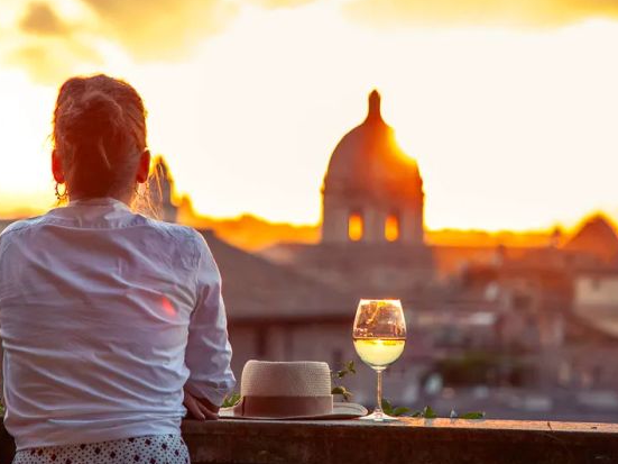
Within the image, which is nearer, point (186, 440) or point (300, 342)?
point (186, 440)

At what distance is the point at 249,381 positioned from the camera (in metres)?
3.01

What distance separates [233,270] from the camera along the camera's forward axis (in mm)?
35608

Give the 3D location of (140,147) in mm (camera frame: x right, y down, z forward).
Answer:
(-292, -146, 2608)

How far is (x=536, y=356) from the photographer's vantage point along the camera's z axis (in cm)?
6689

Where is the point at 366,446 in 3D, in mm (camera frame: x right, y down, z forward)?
(110, 413, 2905)

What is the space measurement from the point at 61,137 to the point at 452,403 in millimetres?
52697

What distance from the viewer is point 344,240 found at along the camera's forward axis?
74290 mm

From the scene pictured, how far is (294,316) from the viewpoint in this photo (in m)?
33.0

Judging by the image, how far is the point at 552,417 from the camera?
49.3 metres

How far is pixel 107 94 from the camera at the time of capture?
2.55 m

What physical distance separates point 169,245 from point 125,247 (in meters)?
0.08

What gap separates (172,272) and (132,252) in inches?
3.0

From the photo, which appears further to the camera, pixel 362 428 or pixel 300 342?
pixel 300 342

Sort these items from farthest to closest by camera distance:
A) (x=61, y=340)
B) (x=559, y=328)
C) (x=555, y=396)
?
(x=559, y=328)
(x=555, y=396)
(x=61, y=340)

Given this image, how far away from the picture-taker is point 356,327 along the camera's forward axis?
9.91ft

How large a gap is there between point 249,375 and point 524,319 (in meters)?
68.2

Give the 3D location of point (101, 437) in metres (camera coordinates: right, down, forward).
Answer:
(-0.35, 0.34, 2.53)

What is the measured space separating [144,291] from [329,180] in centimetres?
6518

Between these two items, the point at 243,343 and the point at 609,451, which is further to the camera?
the point at 243,343

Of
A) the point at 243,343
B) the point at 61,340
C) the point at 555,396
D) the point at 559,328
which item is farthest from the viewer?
the point at 559,328

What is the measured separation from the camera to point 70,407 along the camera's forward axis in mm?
2525

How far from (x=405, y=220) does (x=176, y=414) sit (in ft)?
238
